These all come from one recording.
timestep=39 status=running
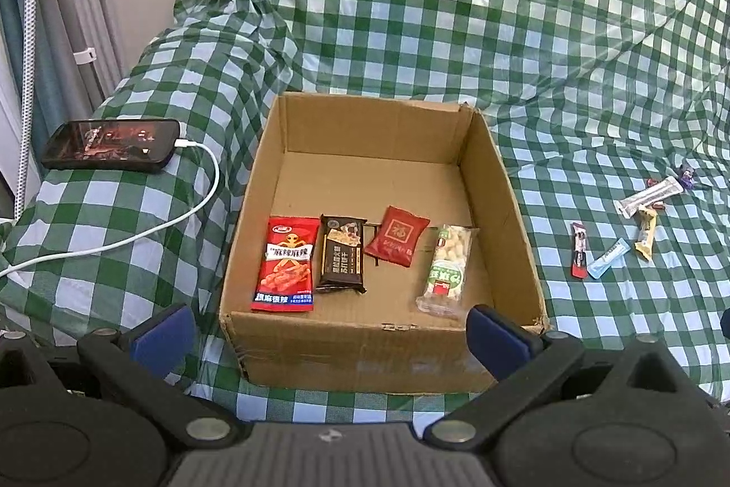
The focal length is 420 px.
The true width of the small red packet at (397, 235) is 50 millimeters.
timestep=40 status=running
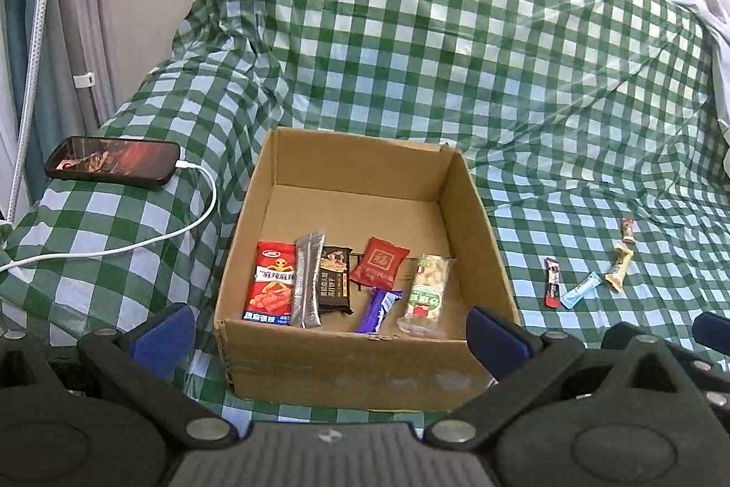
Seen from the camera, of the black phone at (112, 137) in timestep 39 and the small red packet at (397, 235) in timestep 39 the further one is the small red packet.
